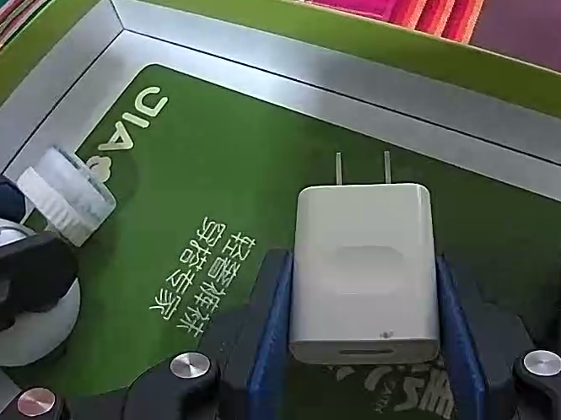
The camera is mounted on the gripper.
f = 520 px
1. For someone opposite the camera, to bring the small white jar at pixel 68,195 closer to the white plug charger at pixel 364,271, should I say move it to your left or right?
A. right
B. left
B.
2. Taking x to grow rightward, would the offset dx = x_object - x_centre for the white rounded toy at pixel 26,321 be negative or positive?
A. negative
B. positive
A.
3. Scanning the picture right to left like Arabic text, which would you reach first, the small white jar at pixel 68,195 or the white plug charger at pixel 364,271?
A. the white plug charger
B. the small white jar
A.
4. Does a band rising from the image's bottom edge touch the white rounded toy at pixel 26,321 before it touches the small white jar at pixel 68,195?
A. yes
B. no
A.
